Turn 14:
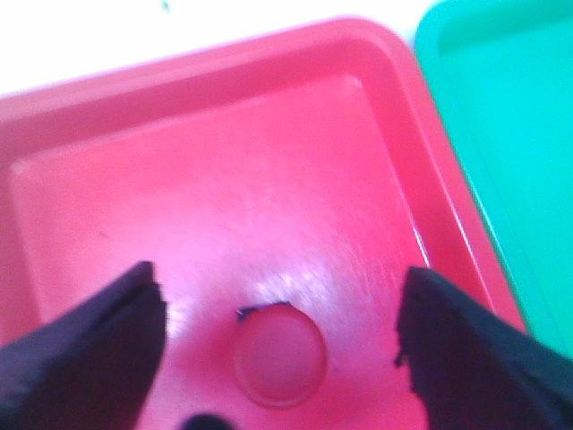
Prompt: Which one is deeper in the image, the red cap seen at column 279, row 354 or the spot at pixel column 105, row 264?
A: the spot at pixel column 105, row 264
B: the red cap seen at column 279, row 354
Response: A: the spot at pixel column 105, row 264

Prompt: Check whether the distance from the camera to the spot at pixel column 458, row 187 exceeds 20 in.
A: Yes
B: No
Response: B: No

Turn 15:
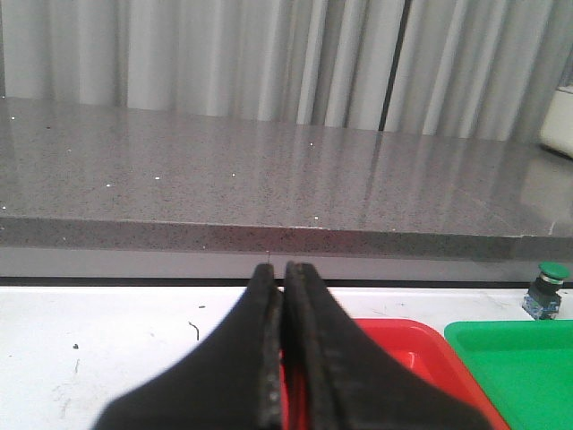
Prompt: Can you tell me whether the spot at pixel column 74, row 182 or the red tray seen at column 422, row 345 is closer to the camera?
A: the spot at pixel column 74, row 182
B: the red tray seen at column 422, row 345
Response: B: the red tray seen at column 422, row 345

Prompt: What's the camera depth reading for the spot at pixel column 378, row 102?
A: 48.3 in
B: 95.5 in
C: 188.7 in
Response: A: 48.3 in

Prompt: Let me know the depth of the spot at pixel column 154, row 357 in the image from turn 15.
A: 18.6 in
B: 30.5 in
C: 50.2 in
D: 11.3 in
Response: A: 18.6 in

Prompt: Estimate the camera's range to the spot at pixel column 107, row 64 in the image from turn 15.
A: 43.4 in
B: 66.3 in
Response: A: 43.4 in

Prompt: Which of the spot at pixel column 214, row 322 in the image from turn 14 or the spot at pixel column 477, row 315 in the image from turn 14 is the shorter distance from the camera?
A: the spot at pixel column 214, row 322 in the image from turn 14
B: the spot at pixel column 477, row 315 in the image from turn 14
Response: B: the spot at pixel column 477, row 315 in the image from turn 14

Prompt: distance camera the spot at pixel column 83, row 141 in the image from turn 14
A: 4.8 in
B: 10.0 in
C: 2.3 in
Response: B: 10.0 in

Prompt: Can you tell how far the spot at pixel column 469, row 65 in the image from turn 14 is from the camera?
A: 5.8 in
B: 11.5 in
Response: B: 11.5 in

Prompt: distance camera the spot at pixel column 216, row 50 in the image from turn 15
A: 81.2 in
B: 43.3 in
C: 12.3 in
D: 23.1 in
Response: B: 43.3 in

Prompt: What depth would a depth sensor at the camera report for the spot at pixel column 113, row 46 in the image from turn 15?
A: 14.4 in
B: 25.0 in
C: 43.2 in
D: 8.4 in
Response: C: 43.2 in

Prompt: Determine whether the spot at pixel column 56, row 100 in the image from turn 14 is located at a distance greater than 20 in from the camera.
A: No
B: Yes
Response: A: No

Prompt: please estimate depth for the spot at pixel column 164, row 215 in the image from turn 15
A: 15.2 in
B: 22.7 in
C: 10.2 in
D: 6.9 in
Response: B: 22.7 in

